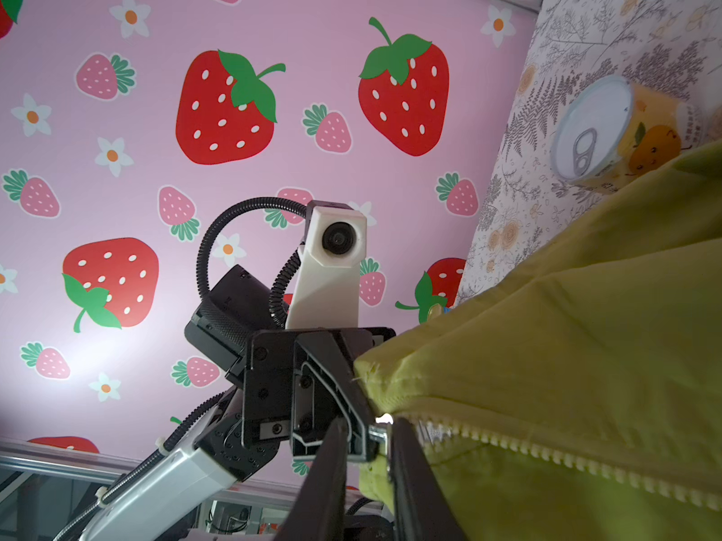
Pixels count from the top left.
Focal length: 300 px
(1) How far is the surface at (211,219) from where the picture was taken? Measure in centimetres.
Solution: 58.0 centimetres
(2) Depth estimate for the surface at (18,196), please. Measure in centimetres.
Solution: 55.8 centimetres
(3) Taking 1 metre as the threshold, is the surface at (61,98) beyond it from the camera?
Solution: nope
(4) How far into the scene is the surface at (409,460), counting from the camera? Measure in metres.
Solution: 0.074 metres
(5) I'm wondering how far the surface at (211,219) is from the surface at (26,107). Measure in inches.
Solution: 13.3 inches
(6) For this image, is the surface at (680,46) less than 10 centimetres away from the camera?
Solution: nope
